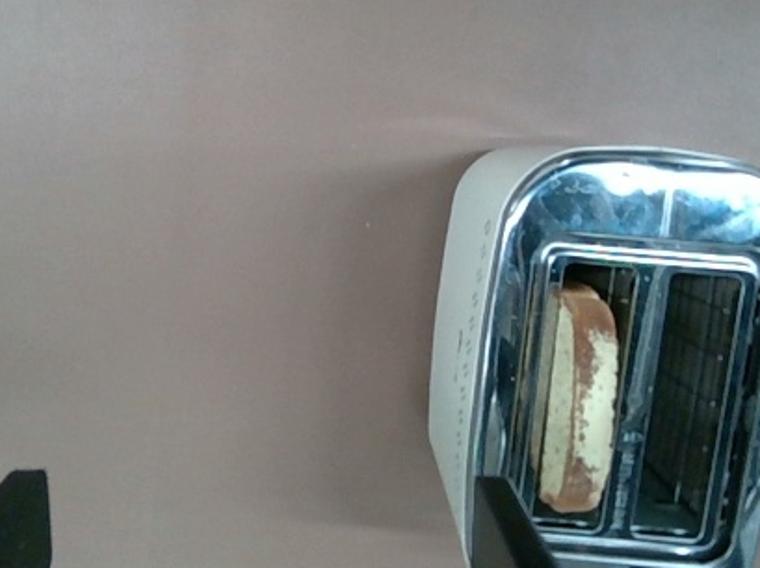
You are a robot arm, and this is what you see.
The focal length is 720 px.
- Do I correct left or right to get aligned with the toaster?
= right
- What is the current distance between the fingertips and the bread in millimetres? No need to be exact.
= 196
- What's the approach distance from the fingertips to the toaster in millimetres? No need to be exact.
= 183
